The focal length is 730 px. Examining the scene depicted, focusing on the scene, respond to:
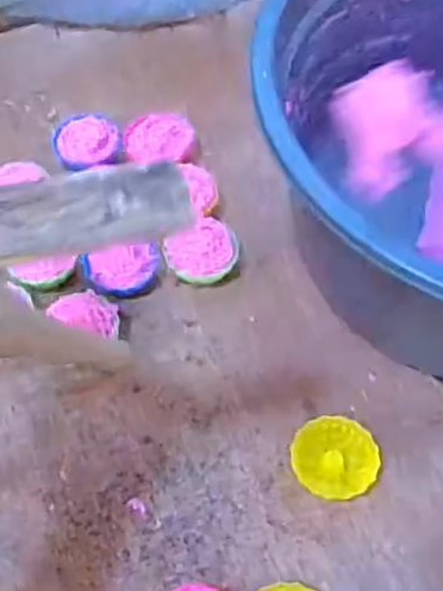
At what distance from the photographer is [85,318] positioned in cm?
55.9

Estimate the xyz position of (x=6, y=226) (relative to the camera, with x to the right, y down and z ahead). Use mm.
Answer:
(-67, -22, 228)

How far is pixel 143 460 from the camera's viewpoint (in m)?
0.532

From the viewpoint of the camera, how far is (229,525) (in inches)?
19.96

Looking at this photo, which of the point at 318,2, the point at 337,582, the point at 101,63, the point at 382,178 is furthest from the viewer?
the point at 101,63

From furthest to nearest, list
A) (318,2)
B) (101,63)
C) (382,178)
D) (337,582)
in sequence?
(101,63)
(318,2)
(337,582)
(382,178)

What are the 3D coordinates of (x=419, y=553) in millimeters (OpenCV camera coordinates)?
(138, 180, 498)

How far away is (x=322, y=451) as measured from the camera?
20.55 inches

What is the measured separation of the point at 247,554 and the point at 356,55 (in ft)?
1.418

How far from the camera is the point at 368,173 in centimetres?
36.8

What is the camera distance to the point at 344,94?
14.18 inches

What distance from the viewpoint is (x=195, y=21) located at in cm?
79.7

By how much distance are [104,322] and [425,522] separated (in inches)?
11.01

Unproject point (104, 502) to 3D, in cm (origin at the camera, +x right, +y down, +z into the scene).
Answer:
(-8.5, 15.1, 51.5)

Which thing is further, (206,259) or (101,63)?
(101,63)

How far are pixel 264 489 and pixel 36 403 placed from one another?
190 millimetres

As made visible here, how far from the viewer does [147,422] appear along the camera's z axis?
21.54 inches

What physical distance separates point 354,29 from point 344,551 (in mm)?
425

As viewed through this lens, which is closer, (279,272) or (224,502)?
(224,502)

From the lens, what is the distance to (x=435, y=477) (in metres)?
0.528

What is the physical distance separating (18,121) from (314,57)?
29.3 cm

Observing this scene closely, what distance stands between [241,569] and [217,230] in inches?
10.72

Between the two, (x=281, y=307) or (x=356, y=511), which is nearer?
(x=356, y=511)
